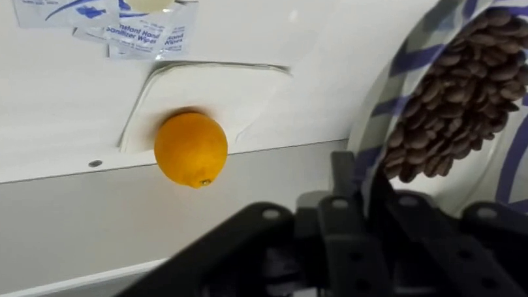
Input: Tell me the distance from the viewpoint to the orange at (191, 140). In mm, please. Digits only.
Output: 399
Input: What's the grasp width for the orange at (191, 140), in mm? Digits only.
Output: 62
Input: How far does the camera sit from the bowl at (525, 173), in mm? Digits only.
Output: 195
